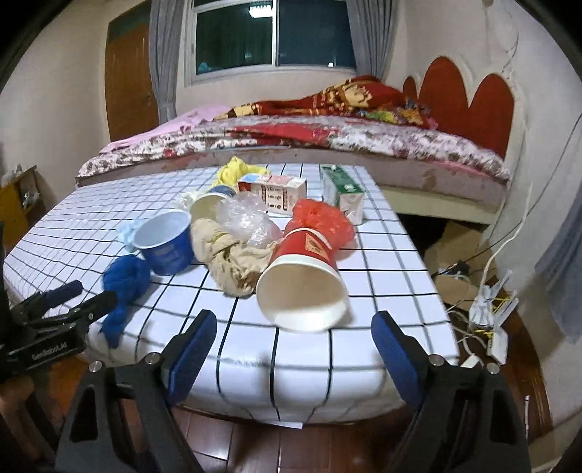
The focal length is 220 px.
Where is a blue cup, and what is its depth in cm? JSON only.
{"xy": [172, 242], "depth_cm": 21.9}
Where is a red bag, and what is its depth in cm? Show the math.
Pixel: (316, 215)
Edges: (292, 215), (354, 234)
Size in the image = sqrt((354 - 292)^2 + (234 - 215)^2) = 65 px
Actual size: about 7.6 cm
Depth = focal length * actual size / size in the image = 220 * 7.6 / 65 = 25.7 cm
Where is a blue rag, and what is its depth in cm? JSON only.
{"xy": [126, 276], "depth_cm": 18.6}
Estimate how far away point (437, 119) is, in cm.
101.3
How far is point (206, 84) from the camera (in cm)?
155.4
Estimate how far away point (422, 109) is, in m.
1.07
